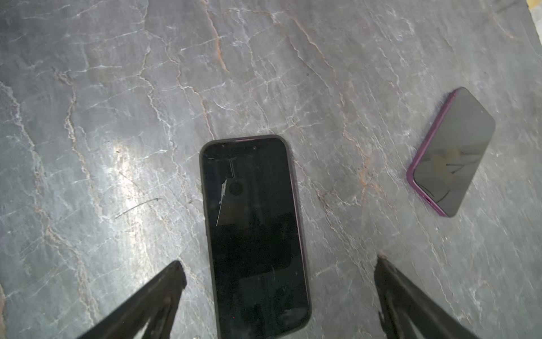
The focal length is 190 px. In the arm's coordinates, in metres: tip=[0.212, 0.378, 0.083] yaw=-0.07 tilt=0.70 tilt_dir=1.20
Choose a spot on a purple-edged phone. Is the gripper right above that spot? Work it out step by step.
Purple-edged phone: at (443, 167)
Where the gripper would land: (256, 244)
Error right in the picture ≈ 0.209 m
Error up in the picture ≈ 0.067 m
Picture right, in the arm's axes = (cos(yaw), sin(yaw)) = (cos(-0.07), sin(-0.07)) = (0.998, -0.070)
Picture up, in the arm's axes = (-sin(yaw), cos(yaw)) = (0.070, 0.998)
Move = error right × picture right + error up × picture up = 0.209 × (0.998, -0.070) + 0.067 × (0.070, 0.998) = (0.213, 0.052) m
Target = tip + move = (0.212, 0.378) + (0.213, 0.052) = (0.425, 0.430) m
Length of the move = √(0.213² + 0.052²) = 0.219 m
Lined up (within 0.02 m)? 0.219 ≥ 0.02, so no
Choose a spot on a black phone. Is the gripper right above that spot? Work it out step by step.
Black phone: at (262, 307)
Where the gripper would land: (256, 244)
Error right in the picture ≈ 0.007 m
Error up in the picture ≈ -0.047 m
Picture right, in the arm's axes = (cos(yaw), sin(yaw)) = (cos(-0.07), sin(-0.07)) = (0.998, -0.070)
Picture up, in the arm's axes = (-sin(yaw), cos(yaw)) = (0.070, 0.998)
Move = error right × picture right + error up × picture up = 0.007 × (0.998, -0.070) + (-0.047) × (0.070, 0.998) = (0.004, -0.047) m
Target = tip + move = (0.212, 0.378) + (0.004, -0.047) = (0.216, 0.331) m
Length of the move = √(0.004² + (-0.047)²) = 0.047 m
Lined up (within 0.02 m)? 0.047 ≥ 0.02, so no
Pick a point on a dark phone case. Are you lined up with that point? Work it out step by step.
Dark phone case: at (258, 137)
Where the gripper would land: (256, 244)
Error right in the picture ≈ -0.001 m
Error up in the picture ≈ 0.083 m
Picture right, in the arm's axes = (cos(yaw), sin(yaw)) = (cos(-0.07), sin(-0.07)) = (0.998, -0.070)
Picture up, in the arm's axes = (-sin(yaw), cos(yaw)) = (0.070, 0.998)
Move = error right × picture right + error up × picture up = -0.001 × (0.998, -0.070) + 0.083 × (0.070, 0.998) = (0.005, 0.083) m
Target = tip + move = (0.212, 0.378) + (0.005, 0.083) = (0.217, 0.461) m
Length of the move = √(0.005² + 0.083²) = 0.083 m
Lined up (within 0.02 m)? 0.083 ≥ 0.02, so no
